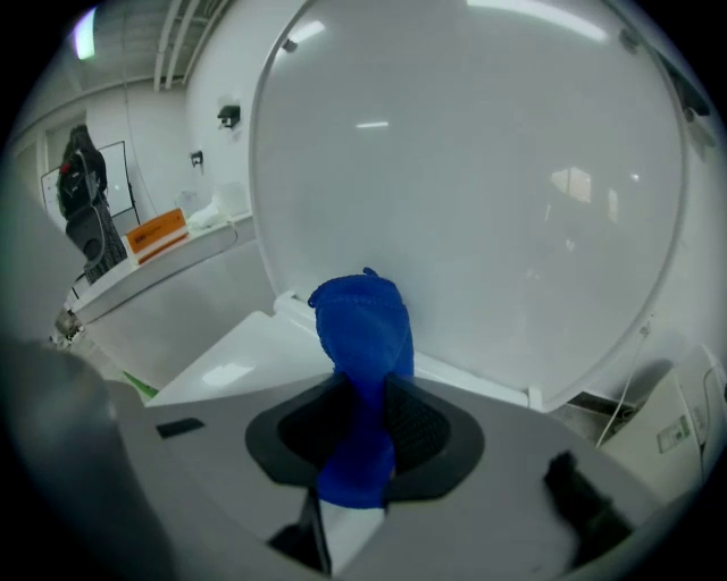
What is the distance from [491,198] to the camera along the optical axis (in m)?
0.073

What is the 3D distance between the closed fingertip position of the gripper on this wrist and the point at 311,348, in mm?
75

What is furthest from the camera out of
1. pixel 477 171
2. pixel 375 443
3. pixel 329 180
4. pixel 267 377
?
pixel 267 377

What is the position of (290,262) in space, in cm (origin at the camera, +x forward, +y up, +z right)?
(17.5, 3.1, -8.5)

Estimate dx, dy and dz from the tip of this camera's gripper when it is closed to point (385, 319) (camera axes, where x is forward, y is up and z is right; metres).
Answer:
(0.002, 0.035, 0.018)

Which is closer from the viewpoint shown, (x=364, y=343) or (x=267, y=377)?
(x=364, y=343)

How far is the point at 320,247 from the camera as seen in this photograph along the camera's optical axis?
14.5cm

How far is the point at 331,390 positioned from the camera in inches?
3.09

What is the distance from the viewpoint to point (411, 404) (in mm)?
73

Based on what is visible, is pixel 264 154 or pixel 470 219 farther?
pixel 264 154

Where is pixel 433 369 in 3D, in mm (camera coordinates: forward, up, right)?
(135, -67, 56)

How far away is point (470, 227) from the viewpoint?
8.5cm

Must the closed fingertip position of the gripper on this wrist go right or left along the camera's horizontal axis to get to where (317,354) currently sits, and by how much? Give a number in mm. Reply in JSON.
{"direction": "left", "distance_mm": 43}

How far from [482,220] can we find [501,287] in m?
0.041

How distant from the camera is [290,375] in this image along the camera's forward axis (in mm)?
142

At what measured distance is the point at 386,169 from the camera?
9.4cm

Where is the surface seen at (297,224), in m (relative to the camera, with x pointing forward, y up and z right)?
(0.145, 0.062, -0.066)

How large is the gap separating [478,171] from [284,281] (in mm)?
214

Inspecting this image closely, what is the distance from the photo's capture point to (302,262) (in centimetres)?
16.4

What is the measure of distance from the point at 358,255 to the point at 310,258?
5.4 centimetres

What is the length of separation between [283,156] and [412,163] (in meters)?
0.115

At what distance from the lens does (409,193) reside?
9.4cm

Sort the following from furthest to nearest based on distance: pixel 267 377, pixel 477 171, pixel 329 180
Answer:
1. pixel 267 377
2. pixel 329 180
3. pixel 477 171

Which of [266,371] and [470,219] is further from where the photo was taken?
[266,371]

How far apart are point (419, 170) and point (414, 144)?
1.7cm

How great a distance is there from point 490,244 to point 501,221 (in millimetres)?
14

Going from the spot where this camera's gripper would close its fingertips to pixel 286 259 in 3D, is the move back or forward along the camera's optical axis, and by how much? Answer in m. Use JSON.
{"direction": "forward", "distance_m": 0.069}
